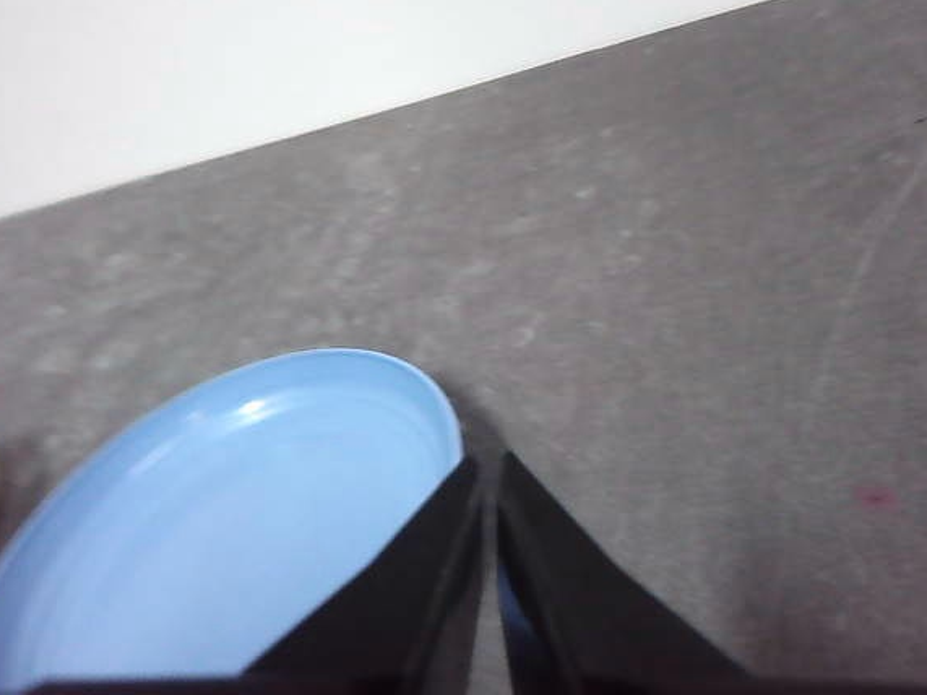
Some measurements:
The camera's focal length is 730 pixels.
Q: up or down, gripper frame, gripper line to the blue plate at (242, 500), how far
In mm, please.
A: 120 down
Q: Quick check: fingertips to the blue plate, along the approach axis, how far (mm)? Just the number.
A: 158
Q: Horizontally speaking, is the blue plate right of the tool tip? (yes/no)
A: No.
